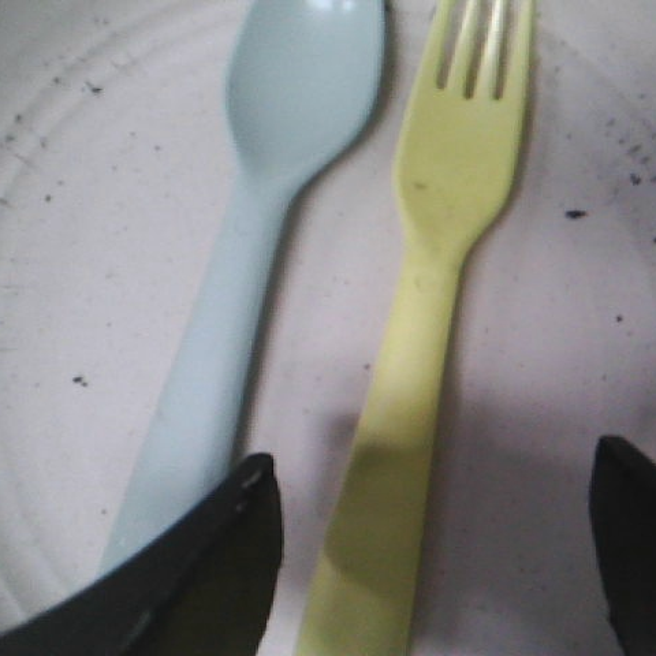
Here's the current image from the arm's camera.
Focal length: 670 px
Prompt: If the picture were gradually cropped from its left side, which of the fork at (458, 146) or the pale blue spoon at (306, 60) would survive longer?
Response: The fork

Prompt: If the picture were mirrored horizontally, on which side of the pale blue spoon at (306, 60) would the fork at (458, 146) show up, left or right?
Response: Left

